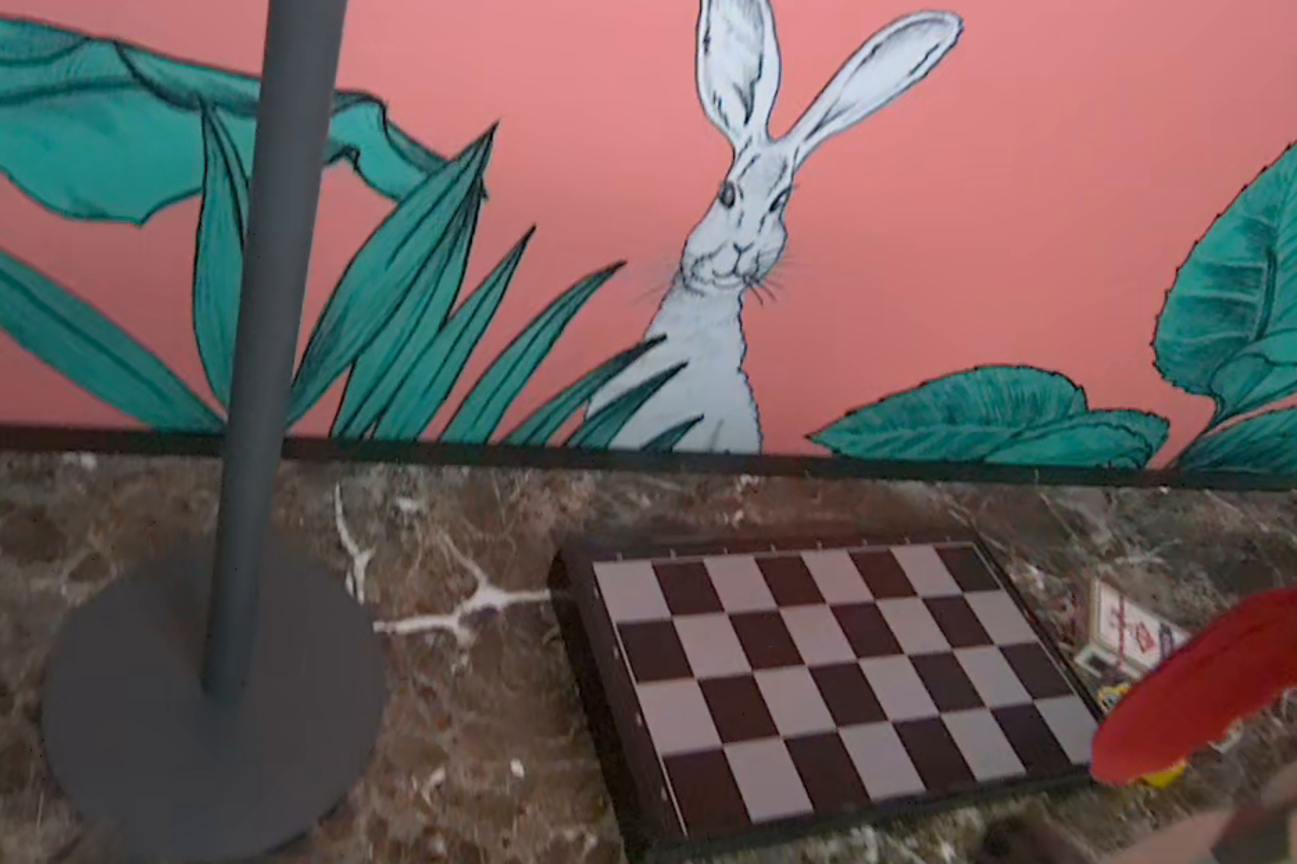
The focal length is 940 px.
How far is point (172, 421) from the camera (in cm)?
52.7
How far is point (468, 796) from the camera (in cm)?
40.0
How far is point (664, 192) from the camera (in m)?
0.518
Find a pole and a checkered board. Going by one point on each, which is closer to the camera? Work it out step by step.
Pole: pixel (289, 79), depth ≈ 23.9 cm
Checkered board: pixel (817, 686), depth ≈ 45.7 cm
Compare the depths: 23.9 < 45.7
Answer: pole
